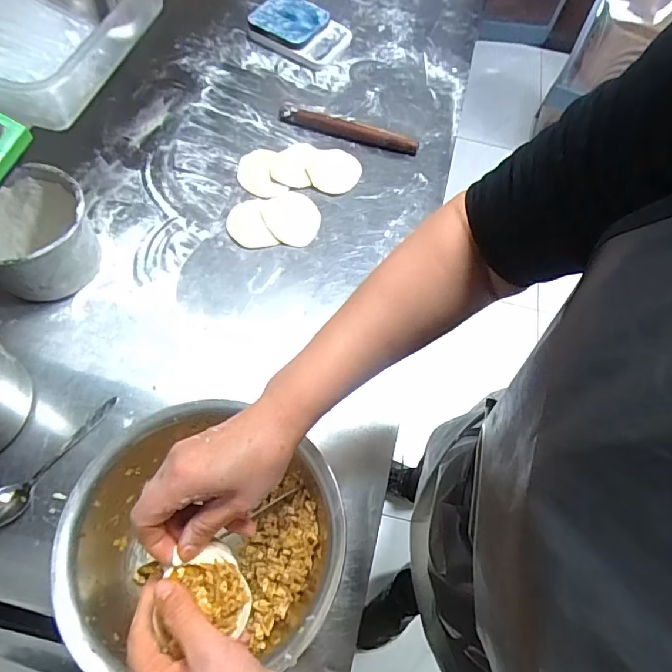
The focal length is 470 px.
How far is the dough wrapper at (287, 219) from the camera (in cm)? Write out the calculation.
Endpoints: (261, 216), (321, 216)
Real size ≈ 9.5 cm
Apparent size = 321 − 261 = 60 px
Depth = focal length × real size ÷ apparent size = 470 × 9.5 ÷ 60 = 74.4 cm
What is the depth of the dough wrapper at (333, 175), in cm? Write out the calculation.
Endpoints: (305, 170), (362, 170)
Real size ≈ 9.8 cm
Apparent size = 362 − 305 = 57 px
Depth = focal length × real size ÷ apparent size = 470 × 9.8 ÷ 57 = 80.8 cm
